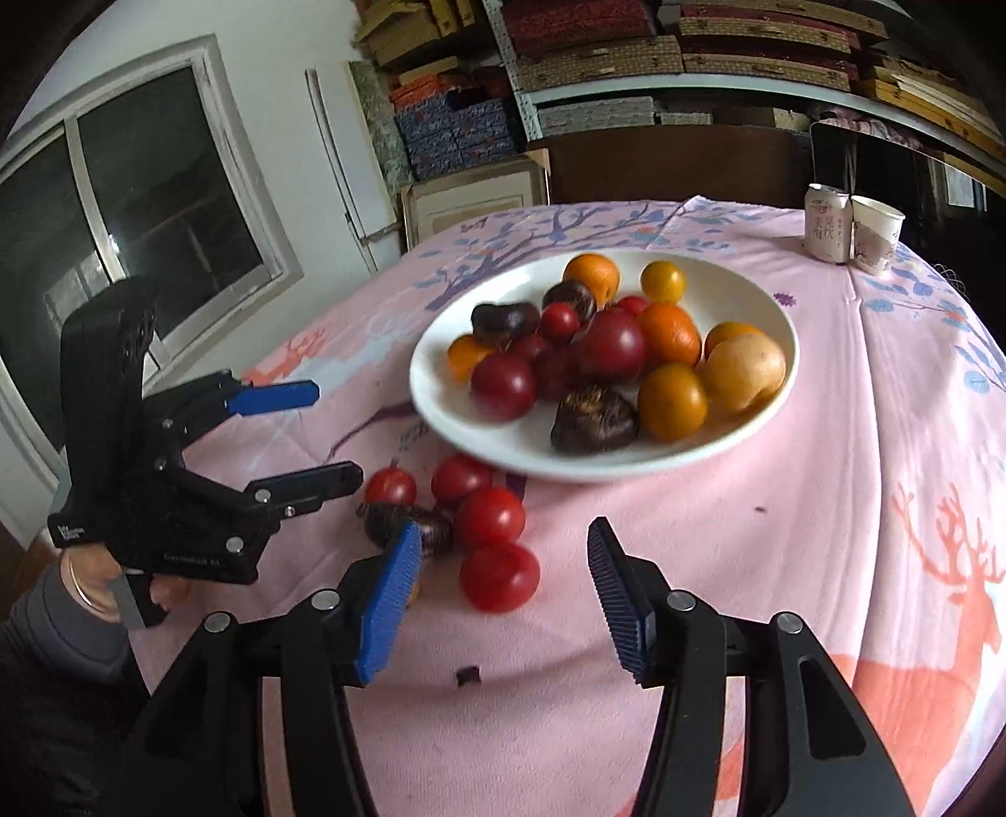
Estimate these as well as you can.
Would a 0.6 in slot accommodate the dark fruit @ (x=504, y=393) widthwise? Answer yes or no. No
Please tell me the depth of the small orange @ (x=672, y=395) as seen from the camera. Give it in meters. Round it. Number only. 0.17
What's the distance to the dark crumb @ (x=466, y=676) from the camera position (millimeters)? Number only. 133
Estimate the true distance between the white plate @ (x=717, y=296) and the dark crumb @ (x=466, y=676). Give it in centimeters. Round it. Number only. 30
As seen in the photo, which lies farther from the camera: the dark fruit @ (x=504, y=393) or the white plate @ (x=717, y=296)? white plate
